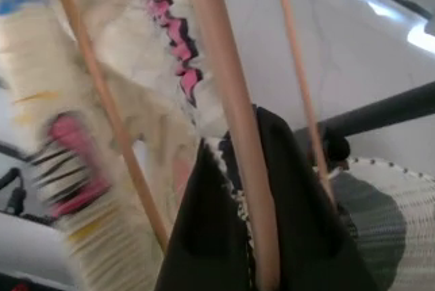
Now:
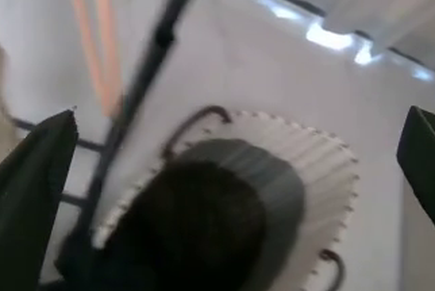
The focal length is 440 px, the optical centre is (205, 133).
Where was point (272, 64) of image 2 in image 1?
[369, 70]
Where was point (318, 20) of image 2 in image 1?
[422, 23]
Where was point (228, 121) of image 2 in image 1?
[347, 168]
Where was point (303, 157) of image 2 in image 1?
[410, 196]
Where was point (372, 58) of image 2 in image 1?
out of view
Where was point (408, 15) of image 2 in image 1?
out of view
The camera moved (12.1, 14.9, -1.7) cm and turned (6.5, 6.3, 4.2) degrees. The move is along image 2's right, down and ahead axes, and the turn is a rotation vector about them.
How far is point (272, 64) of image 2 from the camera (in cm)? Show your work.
Match in image 1: (369, 70)
Lens distortion: small
Corrected for the turn = (369, 70) rotated by (-6.5, -6.3, -4.2) degrees = (311, 112)
Shift in y = 112 - 64 = 48 px
Pixels from centre = 112 - 133 = -21 px
Depth = (focal length * move down - pixels from centre * move ahead) / shift = (440 * 14.9 - (-21) * (-1.7)) / 48 = (6556 - 35.7) / 48 = 6520.3 / 48 = 135.8 cm
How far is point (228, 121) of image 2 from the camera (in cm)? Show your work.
Match in image 1: (347, 168)
Lens distortion: small
Corrected for the turn = (347, 168) rotated by (-6.5, -6.3, -4.2) degrees = (301, 208)
Shift in y = 208 - 121 = 87 px
Pixels from centre = 208 - 133 = 75 px
Depth = (focal length * move down - pixels from centre * move ahead) / shift = (440 * 14.9 - 75 * (-1.7)) / 87 = (6556 - (-127.5)) / 87 = 6683.5 / 87 = 76.8 cm
